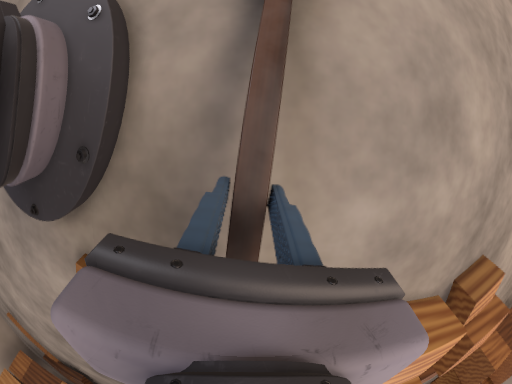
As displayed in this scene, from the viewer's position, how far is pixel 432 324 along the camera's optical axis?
1.085ft

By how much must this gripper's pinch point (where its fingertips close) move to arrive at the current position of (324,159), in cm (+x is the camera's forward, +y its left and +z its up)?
(8.1, -10.5, 4.7)

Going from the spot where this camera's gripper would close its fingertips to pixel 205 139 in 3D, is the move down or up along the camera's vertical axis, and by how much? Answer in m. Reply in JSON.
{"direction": "up", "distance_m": 0.071}

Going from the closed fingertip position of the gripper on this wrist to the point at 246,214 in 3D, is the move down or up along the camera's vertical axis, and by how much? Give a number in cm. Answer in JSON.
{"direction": "down", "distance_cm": 1.9}

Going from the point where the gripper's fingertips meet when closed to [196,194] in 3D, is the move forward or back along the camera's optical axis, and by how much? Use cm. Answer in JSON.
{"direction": "forward", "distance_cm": 9.3}

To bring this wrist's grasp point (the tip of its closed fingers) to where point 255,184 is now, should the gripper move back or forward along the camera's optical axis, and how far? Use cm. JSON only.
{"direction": "back", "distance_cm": 3.3}

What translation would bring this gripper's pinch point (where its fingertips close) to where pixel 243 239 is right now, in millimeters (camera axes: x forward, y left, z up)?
(-29, 4, -42)

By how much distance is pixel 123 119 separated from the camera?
0.843 ft

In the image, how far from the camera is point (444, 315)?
0.354 meters

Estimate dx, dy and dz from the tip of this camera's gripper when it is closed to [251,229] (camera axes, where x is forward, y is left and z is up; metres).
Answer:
(-0.029, -0.003, -0.033)

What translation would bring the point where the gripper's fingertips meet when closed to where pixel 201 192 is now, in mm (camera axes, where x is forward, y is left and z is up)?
(92, 73, -1)

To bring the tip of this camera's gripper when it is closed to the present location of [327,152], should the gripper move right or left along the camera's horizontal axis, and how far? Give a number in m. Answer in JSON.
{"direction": "right", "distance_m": 0.109}

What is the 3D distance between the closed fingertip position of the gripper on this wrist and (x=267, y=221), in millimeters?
122

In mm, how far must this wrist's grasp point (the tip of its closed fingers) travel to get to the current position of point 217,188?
47

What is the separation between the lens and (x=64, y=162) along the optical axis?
227mm

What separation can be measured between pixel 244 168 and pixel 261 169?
0.014 metres

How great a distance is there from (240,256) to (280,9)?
0.250 m

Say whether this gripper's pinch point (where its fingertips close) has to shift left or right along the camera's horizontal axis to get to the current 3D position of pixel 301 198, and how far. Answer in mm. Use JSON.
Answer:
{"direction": "right", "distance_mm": 74}

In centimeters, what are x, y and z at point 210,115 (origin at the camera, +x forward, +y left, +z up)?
(26.4, 6.1, 10.2)
